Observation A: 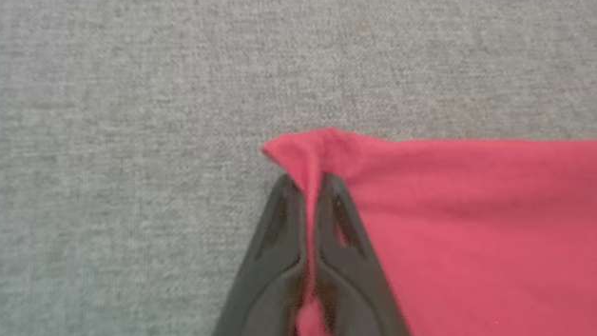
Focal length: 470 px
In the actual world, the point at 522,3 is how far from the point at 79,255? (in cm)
approx. 14.1 cm

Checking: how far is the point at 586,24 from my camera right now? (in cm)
approx. 14.1 cm

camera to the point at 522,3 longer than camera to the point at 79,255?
yep

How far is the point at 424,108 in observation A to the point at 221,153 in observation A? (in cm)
approx. 5.1 cm

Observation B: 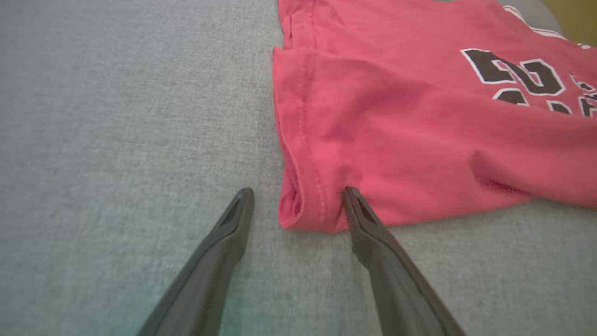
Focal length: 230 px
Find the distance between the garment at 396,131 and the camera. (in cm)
approx. 11.4 cm

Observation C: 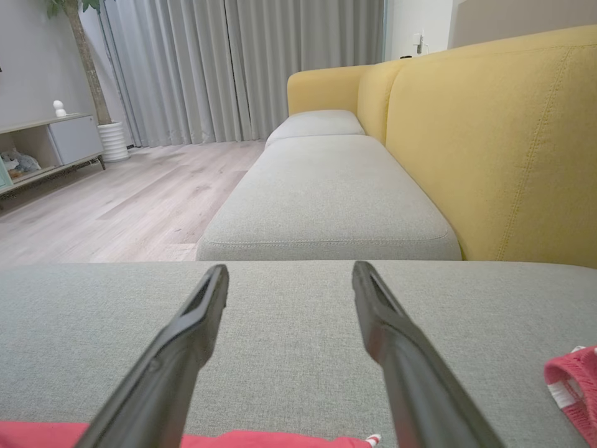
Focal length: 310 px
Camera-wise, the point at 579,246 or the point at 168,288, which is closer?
the point at 168,288

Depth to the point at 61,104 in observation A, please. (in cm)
approx. 10.3 cm

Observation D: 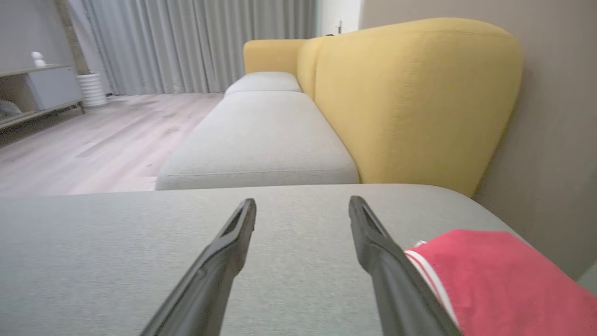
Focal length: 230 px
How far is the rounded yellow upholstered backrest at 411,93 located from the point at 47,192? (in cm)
approx. 164.1 cm

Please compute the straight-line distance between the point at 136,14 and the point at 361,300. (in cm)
approx. 411.3 cm

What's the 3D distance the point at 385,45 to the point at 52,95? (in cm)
approx. 289.7 cm

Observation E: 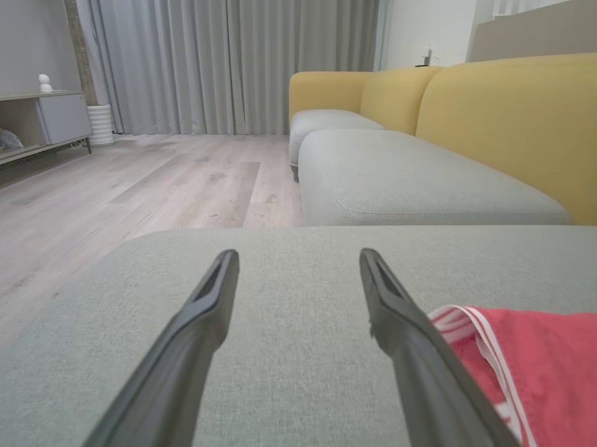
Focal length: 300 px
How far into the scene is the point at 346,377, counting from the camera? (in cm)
approx. 21.5 cm

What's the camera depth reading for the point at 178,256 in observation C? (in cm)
approx. 126.2 cm

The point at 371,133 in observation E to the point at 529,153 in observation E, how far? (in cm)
approx. 67.2 cm

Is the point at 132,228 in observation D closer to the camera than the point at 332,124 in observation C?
yep

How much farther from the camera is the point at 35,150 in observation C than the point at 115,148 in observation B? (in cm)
219.5 cm

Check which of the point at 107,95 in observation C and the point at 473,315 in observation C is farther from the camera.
the point at 107,95 in observation C

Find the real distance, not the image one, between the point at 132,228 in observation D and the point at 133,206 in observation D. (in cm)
approx. 7.6 cm

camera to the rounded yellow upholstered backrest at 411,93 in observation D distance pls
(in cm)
approx. 48.3 cm

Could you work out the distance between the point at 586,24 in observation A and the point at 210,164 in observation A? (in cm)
approx. 12.4 cm

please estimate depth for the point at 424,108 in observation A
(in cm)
approx. 11.6 cm

